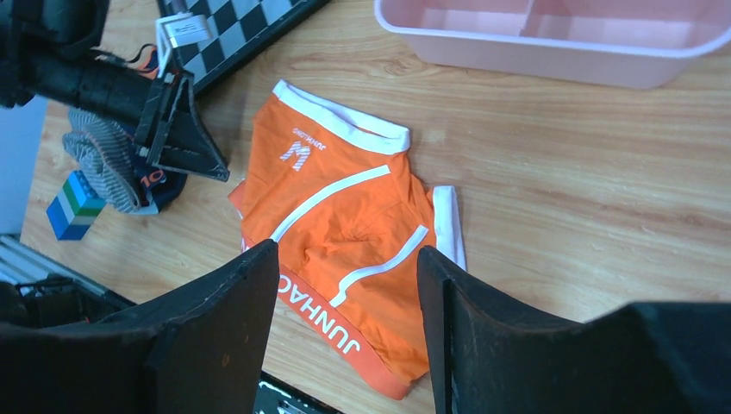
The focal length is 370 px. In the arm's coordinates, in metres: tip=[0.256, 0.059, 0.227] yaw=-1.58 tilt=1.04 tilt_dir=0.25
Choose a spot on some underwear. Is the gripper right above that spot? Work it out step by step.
Underwear: pixel (331, 197)
Spot straight below the gripper: (451, 246)
Error right in the image ~ -0.119 m
Error up in the image ~ 0.051 m
Image right, in the arm's axes = (cos(yaw), sin(yaw)) = (cos(-1.58), sin(-1.58)) = (-0.009, -1.000)
Image up, in the arm's axes = (-sin(yaw), cos(yaw)) = (1.000, -0.009)
Move = error right * image right + error up * image up = -0.119 * (-0.009, -1.000) + 0.051 * (1.000, -0.009) = (0.052, 0.119) m
Target = tip + move = (0.256, 0.059) + (0.052, 0.119) = (0.308, 0.178) m
Length of the move = sqrt(0.052**2 + 0.119**2) = 0.130 m
Lined up (within 0.02 m)? 0.130 >= 0.02, so no
